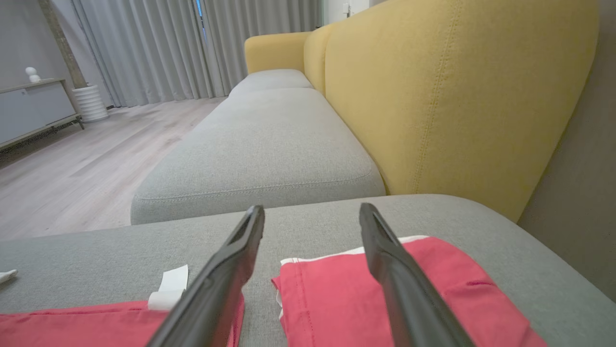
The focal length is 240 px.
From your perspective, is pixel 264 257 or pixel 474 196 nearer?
pixel 264 257

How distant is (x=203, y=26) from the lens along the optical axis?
290.6 cm

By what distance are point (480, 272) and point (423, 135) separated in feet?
1.001

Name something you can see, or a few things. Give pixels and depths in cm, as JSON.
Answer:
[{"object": "yellow backrest", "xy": [432, 96], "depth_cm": 39.5}]

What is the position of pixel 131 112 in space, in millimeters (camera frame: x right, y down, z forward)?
(-2178, -985, 2865)

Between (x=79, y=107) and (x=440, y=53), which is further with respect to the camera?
(x=79, y=107)

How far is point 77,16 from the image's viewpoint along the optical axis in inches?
105.74

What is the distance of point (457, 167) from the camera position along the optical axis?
1.435 ft

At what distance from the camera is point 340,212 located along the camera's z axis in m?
0.347

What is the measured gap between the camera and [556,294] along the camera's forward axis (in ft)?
0.701

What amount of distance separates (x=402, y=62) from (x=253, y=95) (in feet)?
2.953

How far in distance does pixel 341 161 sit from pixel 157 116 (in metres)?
2.797

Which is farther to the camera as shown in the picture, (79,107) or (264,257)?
(79,107)

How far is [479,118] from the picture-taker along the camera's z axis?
390 millimetres

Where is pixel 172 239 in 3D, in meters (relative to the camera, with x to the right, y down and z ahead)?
(-0.175, 0.061, 0.303)

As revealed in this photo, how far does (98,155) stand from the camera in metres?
1.676

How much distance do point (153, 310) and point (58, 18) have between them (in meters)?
3.951

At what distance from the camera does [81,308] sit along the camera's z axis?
204 millimetres
